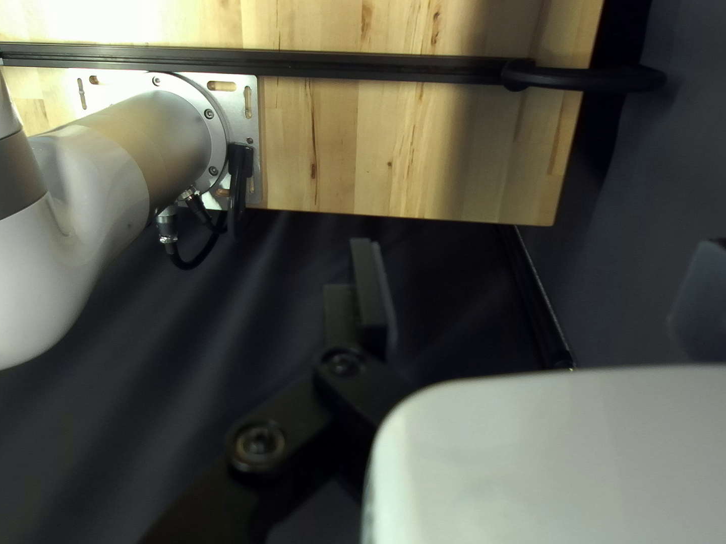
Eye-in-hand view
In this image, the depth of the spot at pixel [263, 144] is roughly 51 cm.
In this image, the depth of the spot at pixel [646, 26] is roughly 53 cm.
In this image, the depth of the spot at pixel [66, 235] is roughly 29 cm.
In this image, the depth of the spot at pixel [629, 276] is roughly 56 cm.
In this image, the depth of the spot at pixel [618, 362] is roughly 58 cm.
